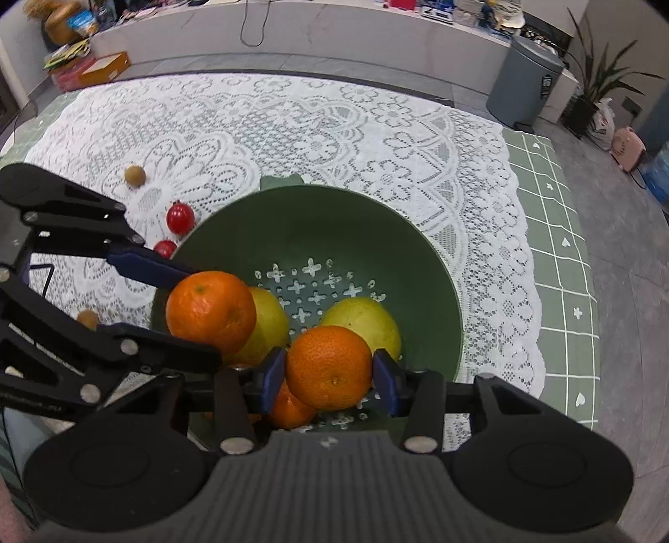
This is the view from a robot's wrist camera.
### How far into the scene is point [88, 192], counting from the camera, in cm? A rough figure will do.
It's roughly 13 cm from the lens.

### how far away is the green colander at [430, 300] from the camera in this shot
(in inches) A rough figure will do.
Around 8 in.

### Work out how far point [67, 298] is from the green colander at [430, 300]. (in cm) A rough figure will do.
36 cm

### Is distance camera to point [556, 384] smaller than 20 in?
Yes.

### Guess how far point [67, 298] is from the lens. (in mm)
Roughly 258 mm.

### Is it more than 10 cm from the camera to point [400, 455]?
No.

